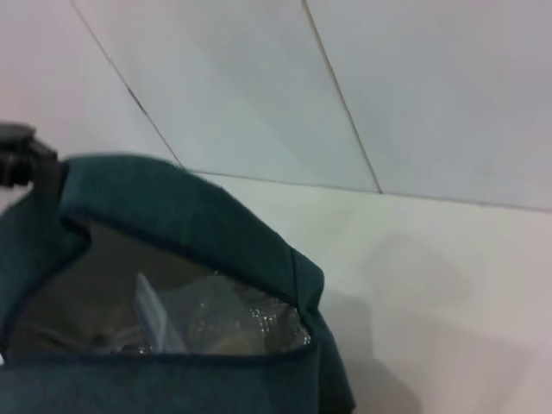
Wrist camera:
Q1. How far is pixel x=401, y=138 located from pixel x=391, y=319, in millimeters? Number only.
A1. 165

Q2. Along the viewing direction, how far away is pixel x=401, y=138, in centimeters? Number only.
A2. 47.9

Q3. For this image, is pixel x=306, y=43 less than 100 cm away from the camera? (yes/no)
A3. Yes

